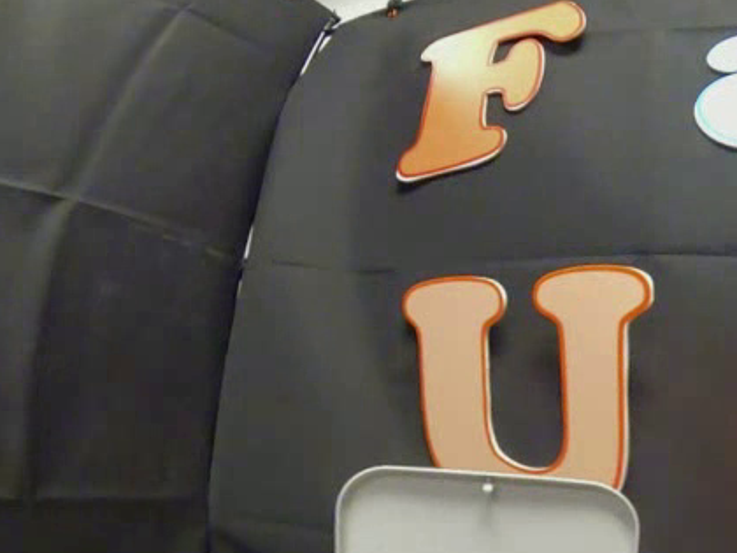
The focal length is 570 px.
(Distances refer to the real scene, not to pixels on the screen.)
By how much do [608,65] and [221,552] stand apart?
99.9 centimetres

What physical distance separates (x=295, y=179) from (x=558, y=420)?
0.655 m

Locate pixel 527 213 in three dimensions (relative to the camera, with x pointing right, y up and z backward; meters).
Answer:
(0.198, 0.096, -0.705)

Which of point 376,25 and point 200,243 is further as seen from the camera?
point 376,25

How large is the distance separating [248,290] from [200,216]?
161 millimetres

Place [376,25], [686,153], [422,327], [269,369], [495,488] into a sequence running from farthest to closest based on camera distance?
[376,25] > [269,369] > [422,327] > [686,153] > [495,488]

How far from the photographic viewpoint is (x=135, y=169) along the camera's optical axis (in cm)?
81.6

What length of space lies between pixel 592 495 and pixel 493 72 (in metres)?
0.777

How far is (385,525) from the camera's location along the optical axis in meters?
0.346

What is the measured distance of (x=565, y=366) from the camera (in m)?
0.567

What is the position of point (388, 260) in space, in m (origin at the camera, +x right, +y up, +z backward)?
(0.029, 0.026, -0.831)

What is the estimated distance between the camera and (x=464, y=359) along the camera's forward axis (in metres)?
0.680

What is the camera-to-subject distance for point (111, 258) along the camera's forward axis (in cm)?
76.3

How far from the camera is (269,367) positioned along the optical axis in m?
0.832

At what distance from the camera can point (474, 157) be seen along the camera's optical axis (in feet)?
2.624

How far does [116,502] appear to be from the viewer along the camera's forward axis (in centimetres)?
67.8

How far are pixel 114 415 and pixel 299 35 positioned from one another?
3.066 ft

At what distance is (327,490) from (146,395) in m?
0.307

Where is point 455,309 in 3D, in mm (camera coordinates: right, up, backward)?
(109, -48, -704)

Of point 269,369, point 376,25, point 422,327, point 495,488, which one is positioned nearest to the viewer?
point 495,488

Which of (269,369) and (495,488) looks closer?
(495,488)

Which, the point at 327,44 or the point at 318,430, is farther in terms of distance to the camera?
the point at 327,44

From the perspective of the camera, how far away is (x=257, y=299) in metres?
0.897
